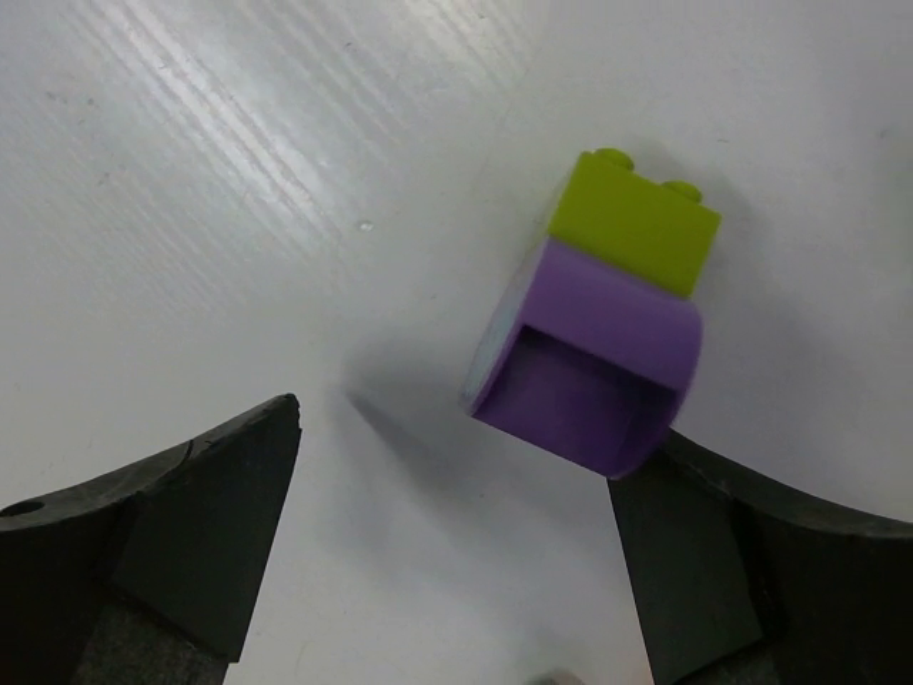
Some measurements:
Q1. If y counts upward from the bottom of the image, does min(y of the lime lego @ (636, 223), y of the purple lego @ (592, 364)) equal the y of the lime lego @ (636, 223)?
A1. no

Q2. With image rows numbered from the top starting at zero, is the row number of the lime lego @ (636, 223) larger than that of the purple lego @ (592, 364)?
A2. no

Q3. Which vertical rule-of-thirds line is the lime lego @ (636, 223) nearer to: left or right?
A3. right

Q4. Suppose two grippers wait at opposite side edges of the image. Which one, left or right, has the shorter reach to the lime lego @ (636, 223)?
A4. right

